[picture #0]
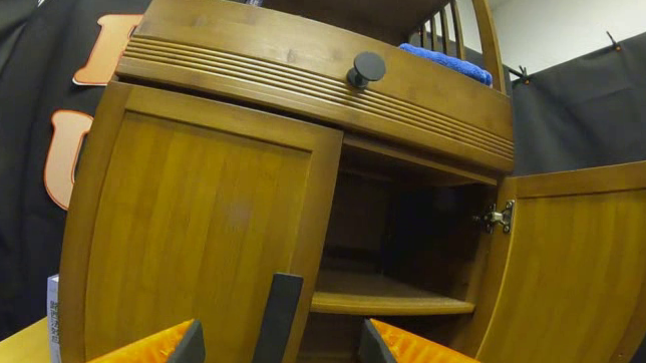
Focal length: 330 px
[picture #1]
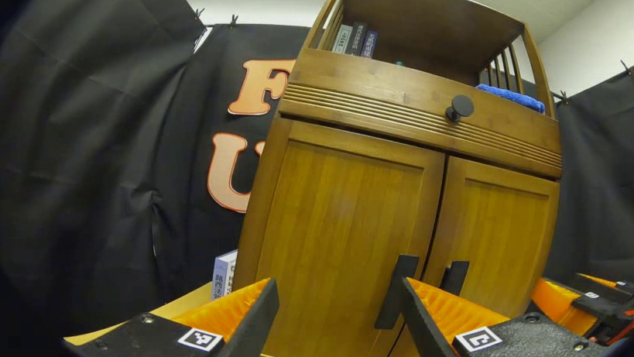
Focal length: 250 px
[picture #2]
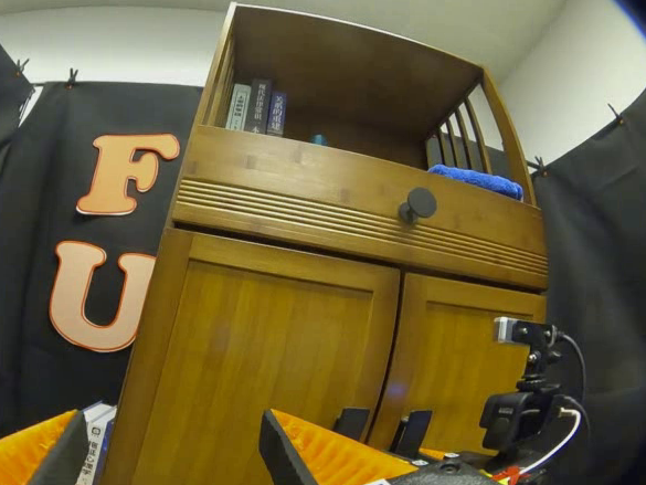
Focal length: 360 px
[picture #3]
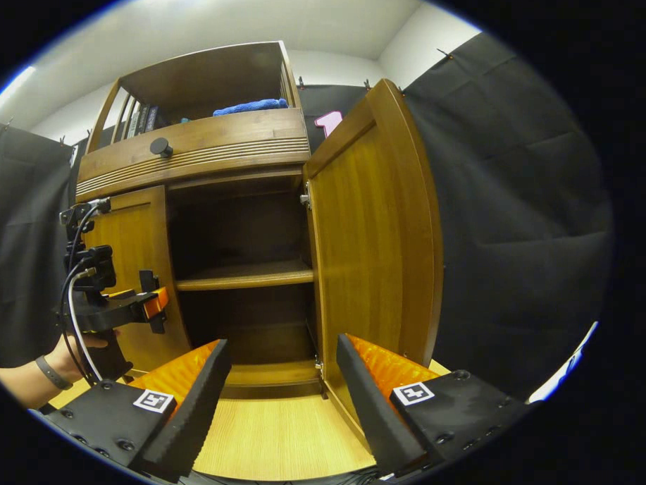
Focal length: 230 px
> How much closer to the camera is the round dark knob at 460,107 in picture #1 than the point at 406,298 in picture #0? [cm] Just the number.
11.2
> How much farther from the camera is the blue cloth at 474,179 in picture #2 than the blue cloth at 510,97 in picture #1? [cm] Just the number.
16.4
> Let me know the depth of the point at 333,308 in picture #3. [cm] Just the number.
33.8
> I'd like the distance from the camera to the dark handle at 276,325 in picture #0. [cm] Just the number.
28.3
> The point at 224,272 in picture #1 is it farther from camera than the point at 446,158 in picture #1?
yes
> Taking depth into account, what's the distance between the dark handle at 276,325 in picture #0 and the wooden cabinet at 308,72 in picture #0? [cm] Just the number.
31.0
